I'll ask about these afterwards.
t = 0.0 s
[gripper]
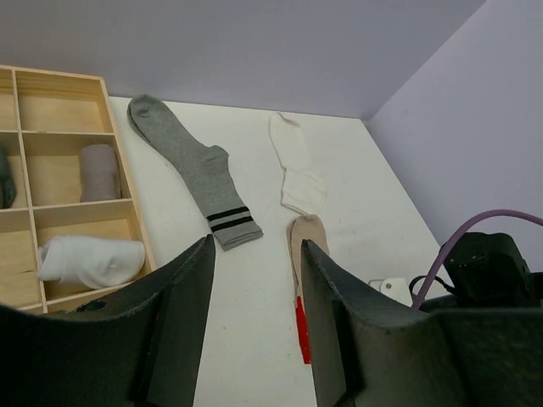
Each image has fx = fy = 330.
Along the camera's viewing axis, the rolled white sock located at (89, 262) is 13.9 inches out.
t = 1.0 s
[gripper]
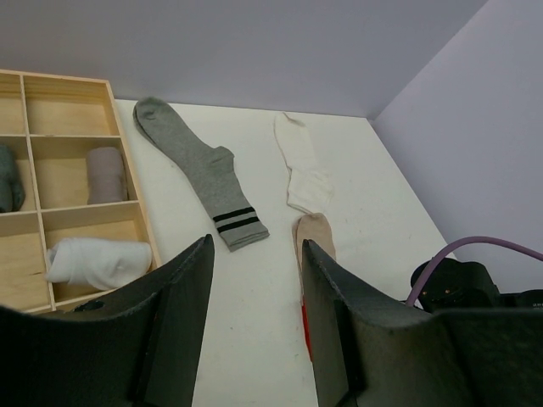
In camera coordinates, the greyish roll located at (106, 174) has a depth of 16.8 inches.
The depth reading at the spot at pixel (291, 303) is 20.0 inches.
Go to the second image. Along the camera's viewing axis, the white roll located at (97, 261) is 14.0 inches out.
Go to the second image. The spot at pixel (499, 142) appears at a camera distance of 28.5 inches.
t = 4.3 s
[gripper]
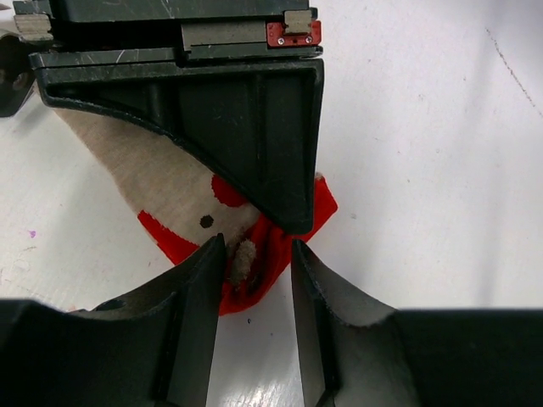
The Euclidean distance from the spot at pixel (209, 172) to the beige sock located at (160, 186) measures 1.0 inches.
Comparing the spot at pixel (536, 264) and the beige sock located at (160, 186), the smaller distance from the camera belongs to the beige sock located at (160, 186).
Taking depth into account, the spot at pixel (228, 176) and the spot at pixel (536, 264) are 8.2 inches apart.
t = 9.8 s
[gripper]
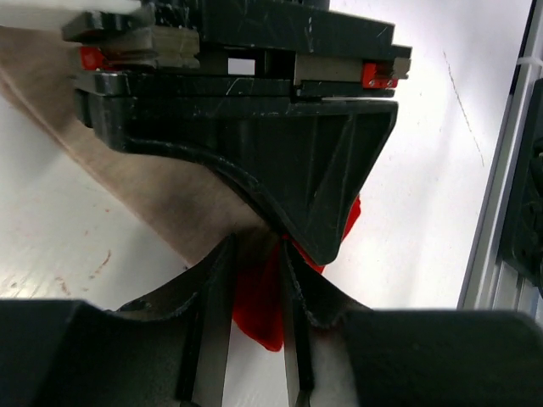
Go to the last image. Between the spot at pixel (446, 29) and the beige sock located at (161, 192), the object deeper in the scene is the spot at pixel (446, 29).
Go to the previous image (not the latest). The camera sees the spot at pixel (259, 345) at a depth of 6.5 inches.
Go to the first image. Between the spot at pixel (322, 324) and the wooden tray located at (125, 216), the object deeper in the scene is the wooden tray located at (125, 216).
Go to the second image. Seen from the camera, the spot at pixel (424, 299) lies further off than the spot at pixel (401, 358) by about 11.5 inches.
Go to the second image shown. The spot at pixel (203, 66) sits 22.5 inches from the camera.
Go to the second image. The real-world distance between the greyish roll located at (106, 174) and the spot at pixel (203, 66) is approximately 10.4 inches.
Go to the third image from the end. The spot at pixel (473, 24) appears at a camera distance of 29.1 inches.
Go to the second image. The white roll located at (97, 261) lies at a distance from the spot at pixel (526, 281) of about 32.5 inches.
